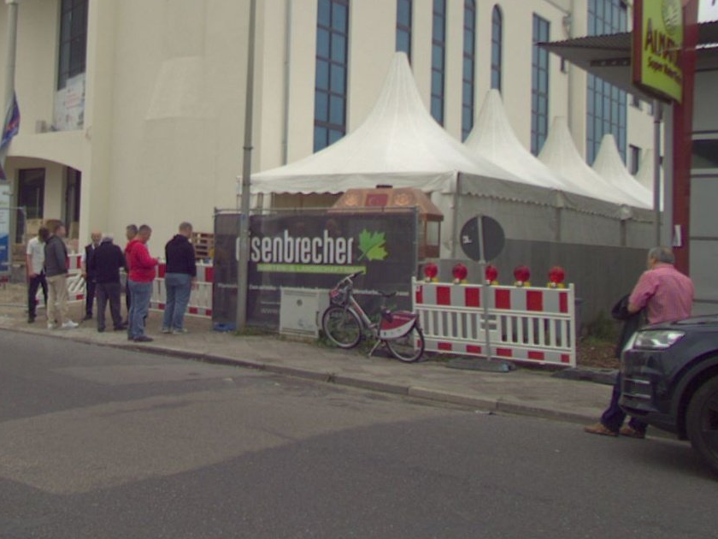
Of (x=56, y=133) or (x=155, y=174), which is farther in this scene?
(x=56, y=133)

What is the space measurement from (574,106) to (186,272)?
29.9m

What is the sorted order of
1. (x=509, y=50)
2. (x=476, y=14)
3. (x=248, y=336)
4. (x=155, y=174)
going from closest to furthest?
(x=248, y=336) → (x=155, y=174) → (x=476, y=14) → (x=509, y=50)

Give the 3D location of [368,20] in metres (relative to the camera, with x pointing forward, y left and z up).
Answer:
(25.18, -0.31, 7.10)

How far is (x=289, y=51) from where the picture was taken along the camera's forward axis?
21.7 meters

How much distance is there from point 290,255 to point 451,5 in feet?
62.0

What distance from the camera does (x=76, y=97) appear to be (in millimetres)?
25785

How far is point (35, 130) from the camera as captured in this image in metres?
27.2

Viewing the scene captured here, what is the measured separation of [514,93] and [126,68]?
663 inches

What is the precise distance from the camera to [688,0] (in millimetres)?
13489

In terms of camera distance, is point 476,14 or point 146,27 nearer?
point 146,27

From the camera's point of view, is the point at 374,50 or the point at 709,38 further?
the point at 374,50

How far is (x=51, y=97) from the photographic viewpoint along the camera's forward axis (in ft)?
89.4

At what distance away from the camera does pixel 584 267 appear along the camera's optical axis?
20.7 metres

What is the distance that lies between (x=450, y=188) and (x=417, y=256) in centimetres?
358

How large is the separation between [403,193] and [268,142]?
22.7 ft

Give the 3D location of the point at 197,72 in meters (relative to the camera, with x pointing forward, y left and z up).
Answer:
(21.70, 4.15, 4.98)

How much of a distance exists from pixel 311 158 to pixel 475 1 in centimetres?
1582

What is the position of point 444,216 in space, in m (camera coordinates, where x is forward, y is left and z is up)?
(15.35, -1.40, 0.91)

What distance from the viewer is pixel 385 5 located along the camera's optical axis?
25992 mm

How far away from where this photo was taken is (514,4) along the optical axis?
34.5 metres

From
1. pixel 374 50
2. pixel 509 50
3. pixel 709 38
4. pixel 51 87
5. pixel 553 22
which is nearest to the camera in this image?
pixel 709 38

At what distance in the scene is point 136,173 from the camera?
23098 millimetres
